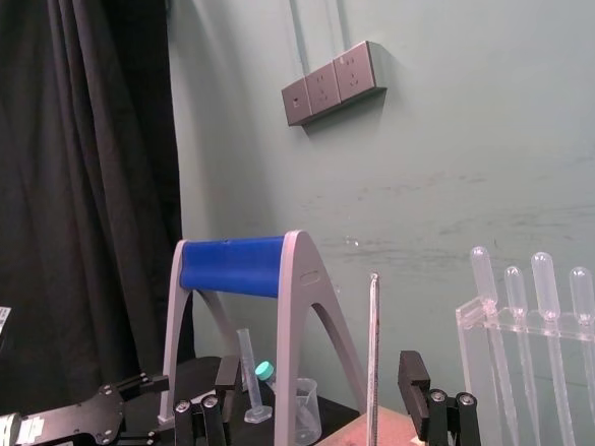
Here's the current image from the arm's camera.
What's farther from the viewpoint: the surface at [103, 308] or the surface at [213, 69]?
the surface at [213, 69]
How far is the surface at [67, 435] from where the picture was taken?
about 382 mm
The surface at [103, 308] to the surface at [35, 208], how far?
about 364 mm
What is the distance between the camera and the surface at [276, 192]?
about 1069 mm
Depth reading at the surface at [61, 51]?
about 1049 mm
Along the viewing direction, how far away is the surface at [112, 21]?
about 1191 mm
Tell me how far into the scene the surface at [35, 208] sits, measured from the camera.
about 1108 mm
